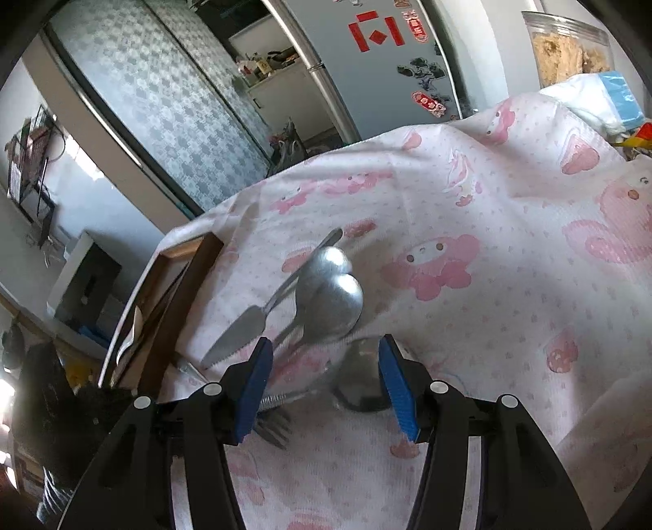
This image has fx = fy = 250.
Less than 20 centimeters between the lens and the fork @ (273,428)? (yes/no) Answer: yes
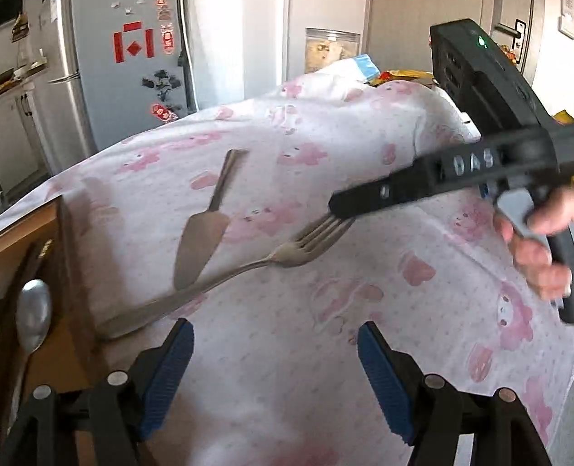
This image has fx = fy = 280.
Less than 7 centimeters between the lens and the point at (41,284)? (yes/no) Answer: no
